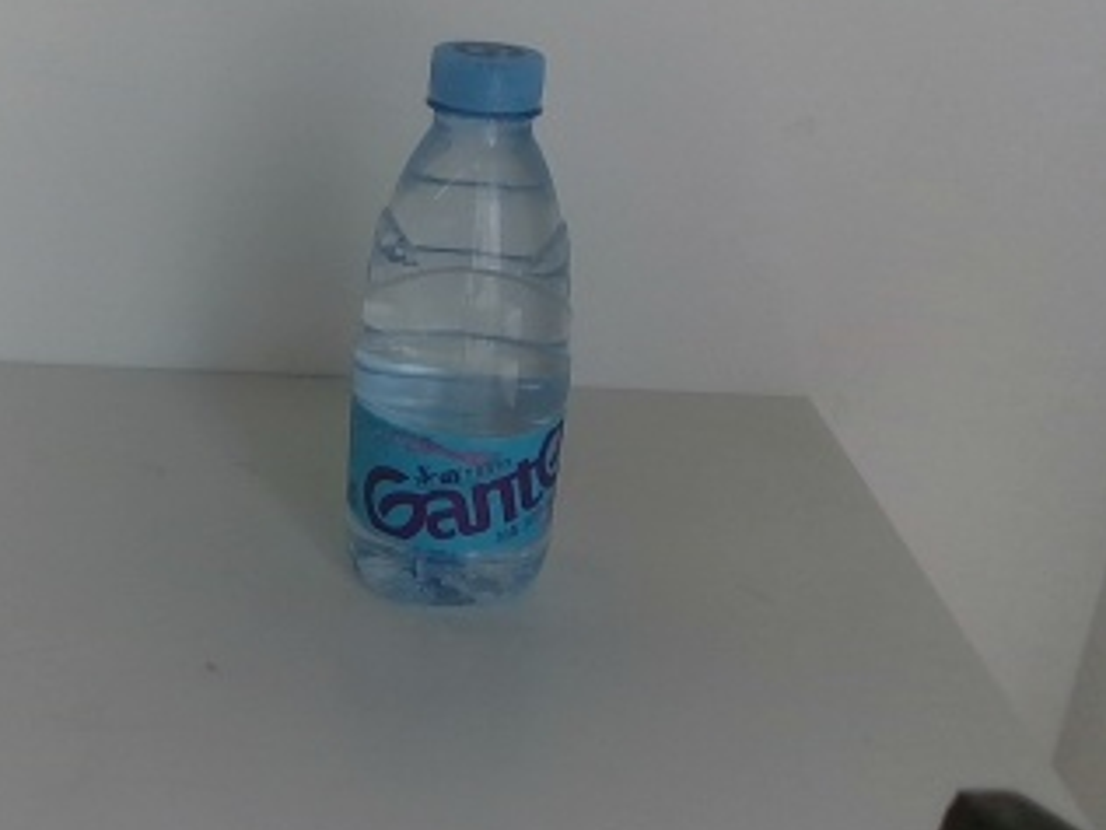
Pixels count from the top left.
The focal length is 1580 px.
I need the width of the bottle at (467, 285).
63 mm.
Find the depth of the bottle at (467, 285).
469 mm.
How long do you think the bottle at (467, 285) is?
170 mm.
